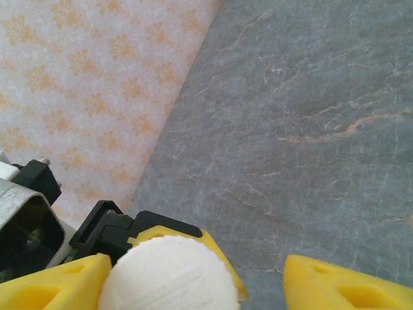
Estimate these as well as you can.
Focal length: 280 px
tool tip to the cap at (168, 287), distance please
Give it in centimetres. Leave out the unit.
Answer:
1.4
